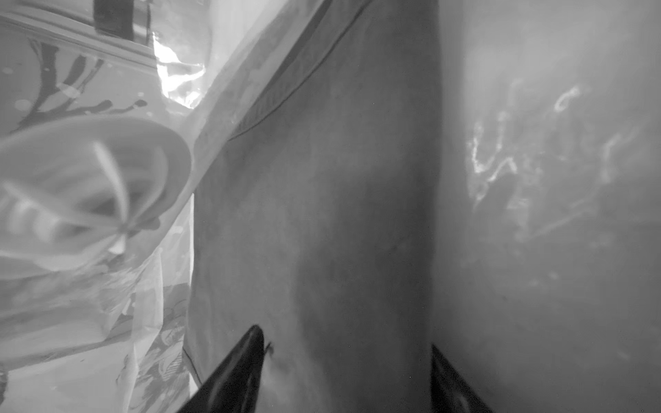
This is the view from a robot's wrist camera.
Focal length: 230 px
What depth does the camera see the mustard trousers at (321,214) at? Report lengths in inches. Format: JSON {"result_in": 4.3}
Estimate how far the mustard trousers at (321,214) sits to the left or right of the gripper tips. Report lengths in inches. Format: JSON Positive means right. {"right_in": -0.2}
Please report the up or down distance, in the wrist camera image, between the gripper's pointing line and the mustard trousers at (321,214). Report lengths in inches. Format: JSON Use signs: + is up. {"up_in": 1.4}
